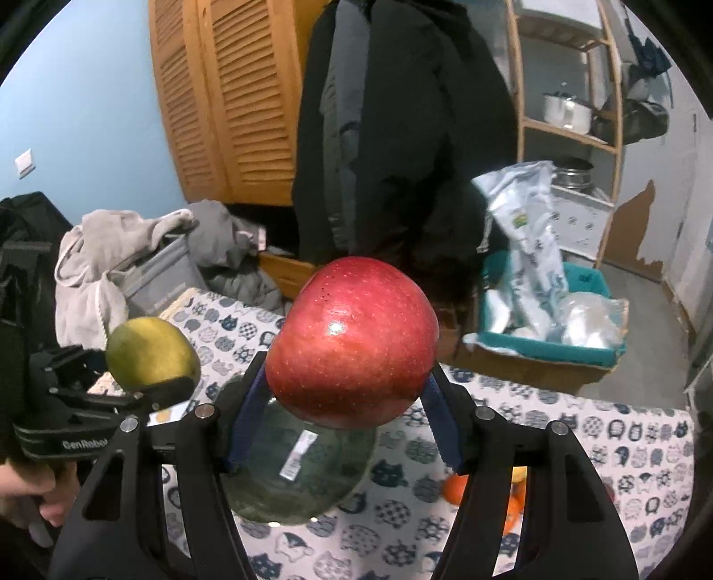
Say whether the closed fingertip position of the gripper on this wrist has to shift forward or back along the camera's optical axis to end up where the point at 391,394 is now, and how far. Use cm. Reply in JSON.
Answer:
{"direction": "back", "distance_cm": 4.6}

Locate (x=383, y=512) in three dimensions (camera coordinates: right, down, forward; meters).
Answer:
(0.042, 0.244, 0.225)

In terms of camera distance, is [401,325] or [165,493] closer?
[401,325]

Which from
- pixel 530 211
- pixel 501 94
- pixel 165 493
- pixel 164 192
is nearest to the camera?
pixel 165 493

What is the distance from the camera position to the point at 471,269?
1.889ft

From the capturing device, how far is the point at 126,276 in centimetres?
46.6

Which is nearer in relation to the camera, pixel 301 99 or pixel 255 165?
pixel 301 99

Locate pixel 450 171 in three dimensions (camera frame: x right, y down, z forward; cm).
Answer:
(21.2, -23.5, 48.5)

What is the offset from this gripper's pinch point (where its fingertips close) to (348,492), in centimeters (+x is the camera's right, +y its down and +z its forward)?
(0.4, 19.8, 12.6)

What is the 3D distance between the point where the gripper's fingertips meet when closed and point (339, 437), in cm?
25.4

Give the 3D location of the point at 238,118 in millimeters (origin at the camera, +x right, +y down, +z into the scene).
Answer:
(-323, -516, 674)

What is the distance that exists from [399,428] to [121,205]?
3.986 ft

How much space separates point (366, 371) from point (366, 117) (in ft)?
1.661

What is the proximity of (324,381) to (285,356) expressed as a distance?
16 millimetres

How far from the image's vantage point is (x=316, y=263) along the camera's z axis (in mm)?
717

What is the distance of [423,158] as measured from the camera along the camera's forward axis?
0.457 m

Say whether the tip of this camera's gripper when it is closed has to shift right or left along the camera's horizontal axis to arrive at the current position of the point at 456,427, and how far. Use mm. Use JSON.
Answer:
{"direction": "right", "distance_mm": 32}

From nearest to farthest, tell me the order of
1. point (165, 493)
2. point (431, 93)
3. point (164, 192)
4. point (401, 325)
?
point (401, 325)
point (165, 493)
point (431, 93)
point (164, 192)

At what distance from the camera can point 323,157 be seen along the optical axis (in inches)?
21.35

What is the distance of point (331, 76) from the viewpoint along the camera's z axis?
454 millimetres

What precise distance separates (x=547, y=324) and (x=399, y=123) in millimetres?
487

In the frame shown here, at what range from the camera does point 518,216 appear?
40.4 cm

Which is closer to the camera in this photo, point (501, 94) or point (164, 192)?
point (501, 94)

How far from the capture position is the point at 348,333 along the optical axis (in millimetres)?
81

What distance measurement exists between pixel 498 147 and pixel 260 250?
86.8 centimetres

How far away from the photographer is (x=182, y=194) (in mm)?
1066

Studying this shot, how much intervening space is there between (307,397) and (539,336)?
0.536 m
